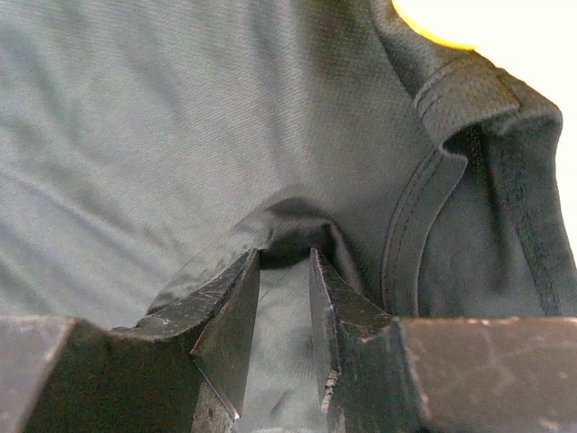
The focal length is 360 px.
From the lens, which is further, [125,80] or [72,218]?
[72,218]

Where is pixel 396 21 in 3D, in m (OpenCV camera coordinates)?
(0.026, -0.050, 0.091)

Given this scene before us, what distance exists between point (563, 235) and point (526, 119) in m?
0.057

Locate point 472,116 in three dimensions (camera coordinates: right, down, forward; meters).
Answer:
(0.037, -0.021, 0.074)

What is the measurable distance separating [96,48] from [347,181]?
11.8cm

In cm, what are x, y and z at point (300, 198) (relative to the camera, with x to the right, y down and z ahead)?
(0.2, -0.6, 14.1)

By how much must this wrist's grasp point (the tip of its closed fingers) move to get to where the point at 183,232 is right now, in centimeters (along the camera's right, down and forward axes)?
(-4.9, -1.0, 2.1)

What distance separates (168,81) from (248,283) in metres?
0.088

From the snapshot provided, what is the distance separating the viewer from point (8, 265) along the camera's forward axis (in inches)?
9.03

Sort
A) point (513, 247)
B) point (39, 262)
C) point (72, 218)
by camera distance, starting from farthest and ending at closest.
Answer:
point (39, 262) > point (72, 218) > point (513, 247)

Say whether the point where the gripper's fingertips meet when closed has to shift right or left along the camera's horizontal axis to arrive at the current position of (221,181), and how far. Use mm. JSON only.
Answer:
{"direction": "left", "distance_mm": 27}

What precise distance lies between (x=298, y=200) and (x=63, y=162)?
12.5cm

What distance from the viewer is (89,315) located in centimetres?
22.3

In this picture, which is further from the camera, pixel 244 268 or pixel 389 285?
pixel 389 285

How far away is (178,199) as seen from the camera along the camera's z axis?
0.164 m

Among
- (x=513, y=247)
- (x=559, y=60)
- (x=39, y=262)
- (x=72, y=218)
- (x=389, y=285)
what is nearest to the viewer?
(x=559, y=60)

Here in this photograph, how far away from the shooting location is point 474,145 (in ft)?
0.363

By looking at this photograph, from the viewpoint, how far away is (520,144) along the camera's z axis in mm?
93

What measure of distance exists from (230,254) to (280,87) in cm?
7.7

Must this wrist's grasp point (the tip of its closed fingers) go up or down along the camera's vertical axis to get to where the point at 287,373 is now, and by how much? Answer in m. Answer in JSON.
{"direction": "down", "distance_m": 0.065}

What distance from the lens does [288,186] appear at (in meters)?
0.142

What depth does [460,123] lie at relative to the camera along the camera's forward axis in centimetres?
7.6

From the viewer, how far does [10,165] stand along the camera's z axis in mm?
189

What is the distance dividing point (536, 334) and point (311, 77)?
0.109m

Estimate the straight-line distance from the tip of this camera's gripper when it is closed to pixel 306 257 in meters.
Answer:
0.010

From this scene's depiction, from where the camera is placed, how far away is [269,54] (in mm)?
124

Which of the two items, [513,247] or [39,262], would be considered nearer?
[513,247]
